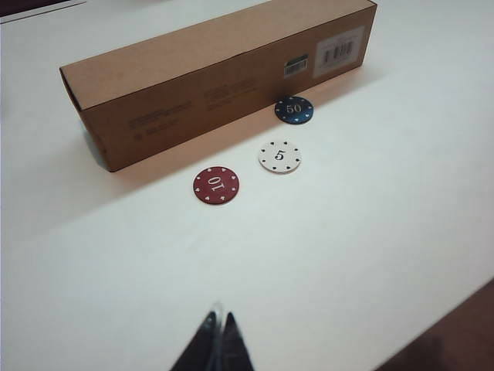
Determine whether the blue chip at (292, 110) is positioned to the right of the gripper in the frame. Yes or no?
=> Yes.
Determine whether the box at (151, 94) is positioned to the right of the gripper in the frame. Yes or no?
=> No.
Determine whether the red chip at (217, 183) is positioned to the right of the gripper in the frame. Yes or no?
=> No.
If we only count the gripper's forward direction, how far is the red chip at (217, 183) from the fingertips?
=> 19.1 centimetres.
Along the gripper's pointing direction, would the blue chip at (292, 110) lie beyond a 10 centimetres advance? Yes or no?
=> Yes.
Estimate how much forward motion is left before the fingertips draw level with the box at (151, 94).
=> 20.5 centimetres.
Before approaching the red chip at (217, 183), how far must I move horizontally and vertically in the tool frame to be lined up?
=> 2.3 centimetres left; 5.9 centimetres down.
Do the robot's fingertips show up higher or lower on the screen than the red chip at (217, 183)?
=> Lower.
